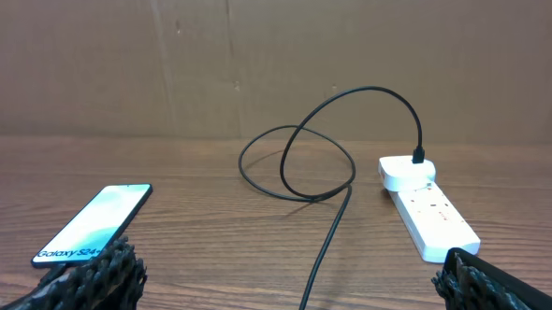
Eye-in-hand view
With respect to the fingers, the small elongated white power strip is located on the right.
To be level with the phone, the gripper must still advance 24 centimeters.
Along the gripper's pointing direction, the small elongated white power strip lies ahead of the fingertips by 20 centimeters.
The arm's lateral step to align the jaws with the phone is 26 centimeters to the left.
